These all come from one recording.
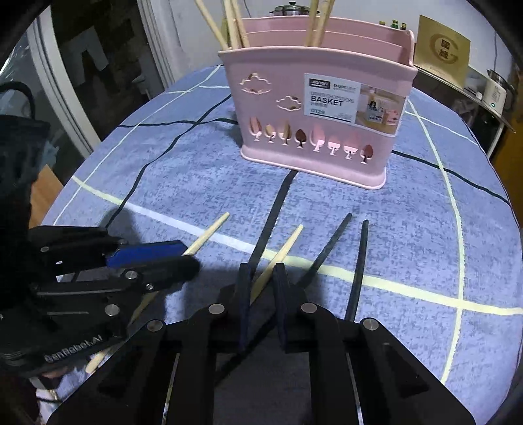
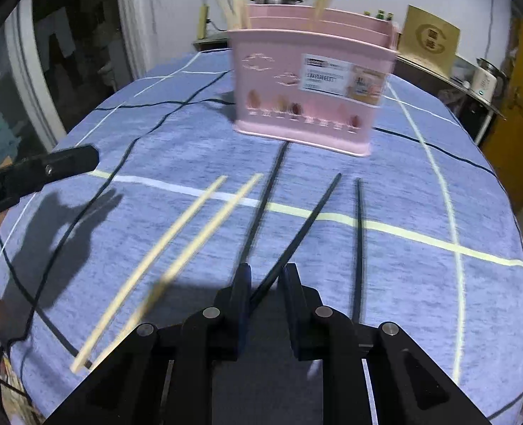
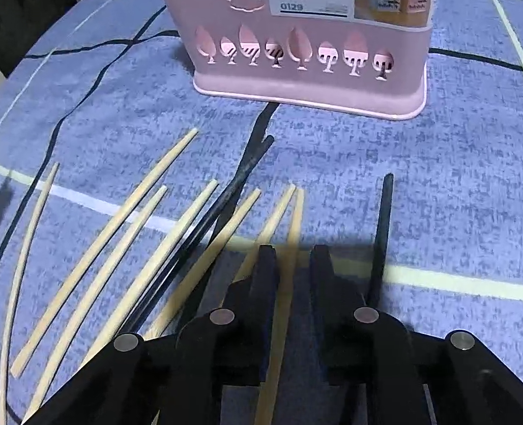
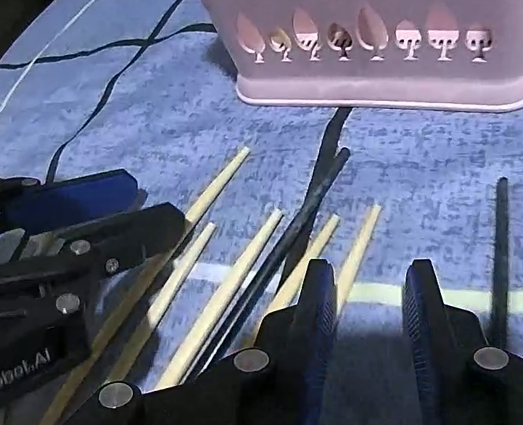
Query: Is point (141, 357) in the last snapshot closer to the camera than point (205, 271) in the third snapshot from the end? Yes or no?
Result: no
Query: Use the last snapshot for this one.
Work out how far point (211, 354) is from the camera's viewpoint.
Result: 0.151 m
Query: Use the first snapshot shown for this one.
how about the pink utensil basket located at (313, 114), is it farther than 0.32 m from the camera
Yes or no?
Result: no
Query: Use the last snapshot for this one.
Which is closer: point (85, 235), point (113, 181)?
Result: point (85, 235)
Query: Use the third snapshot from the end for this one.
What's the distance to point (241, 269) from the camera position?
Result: 0.111 m
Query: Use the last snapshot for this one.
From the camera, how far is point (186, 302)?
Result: 0.166 m
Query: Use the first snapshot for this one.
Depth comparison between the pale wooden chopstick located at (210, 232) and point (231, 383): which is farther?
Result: the pale wooden chopstick located at (210, 232)
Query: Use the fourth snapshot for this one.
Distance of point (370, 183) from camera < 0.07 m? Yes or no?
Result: no
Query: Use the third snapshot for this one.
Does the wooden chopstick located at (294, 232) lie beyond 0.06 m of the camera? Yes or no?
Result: yes
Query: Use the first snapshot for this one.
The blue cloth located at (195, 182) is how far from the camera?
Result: 0.183 m
